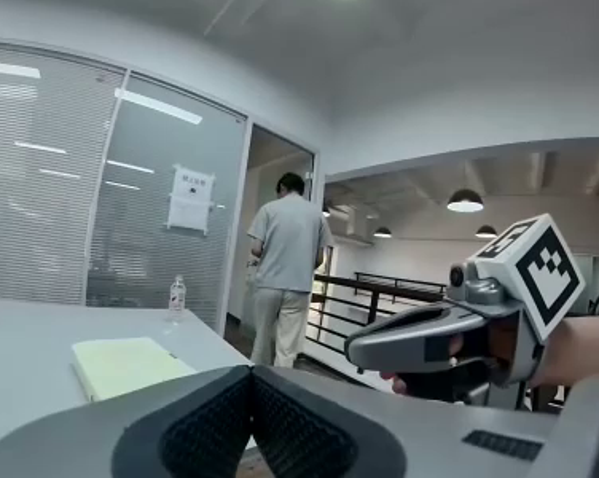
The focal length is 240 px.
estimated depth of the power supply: not in frame
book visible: true
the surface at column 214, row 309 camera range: 6.0 feet
